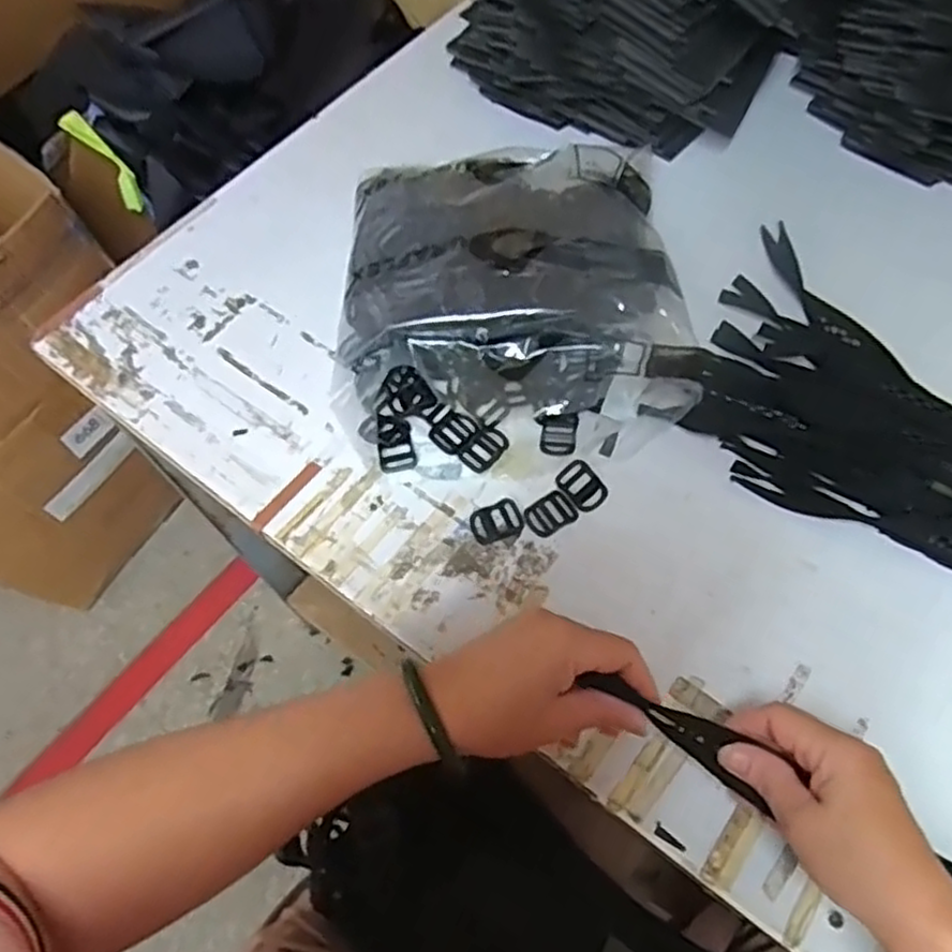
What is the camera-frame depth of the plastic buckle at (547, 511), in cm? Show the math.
Edges: (528, 527), (571, 501)
Physical size across the view ≈ 3.5 cm
Apparent size = √((571 - 528)² + (527 - 501)²) = 50 px
Focal length ≈ 750 px
Depth = focal length · physical size / apparent size = 750 · 3.5 / 50 = 52.5 cm
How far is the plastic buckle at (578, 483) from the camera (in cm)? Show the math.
Edges: (564, 467), (601, 504)
Physical size across the view ≈ 3.7 cm
Apparent size = √((601 - 564)² + (504 - 467)²) = 52 px
Depth = focal length · physical size / apparent size = 750 · 3.7 / 52 = 53.4 cm
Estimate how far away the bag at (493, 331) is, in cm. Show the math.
Edges: (337, 333), (694, 333)
Physical size across the view ≈ 27.2 cm
Apparent size = 694 - 337 = 357 px
Depth = focal length · physical size / apparent size = 750 · 27.2 / 357 = 57.1 cm
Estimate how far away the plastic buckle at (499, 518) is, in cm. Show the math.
Edges: (472, 533), (522, 513)
Physical size across the view ≈ 3.8 cm
Apparent size = √((522 - 472)² + (533 - 513)²) = 54 px
Depth = focal length · physical size / apparent size = 750 · 3.8 / 54 = 52.8 cm
